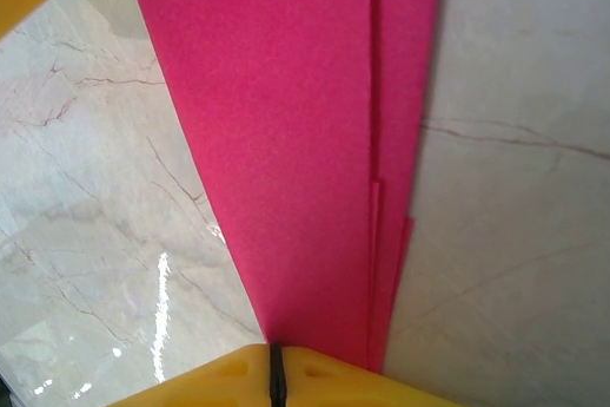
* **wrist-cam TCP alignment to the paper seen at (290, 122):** right: 0.0 in; up: 2.0 in
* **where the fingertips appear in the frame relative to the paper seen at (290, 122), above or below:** below
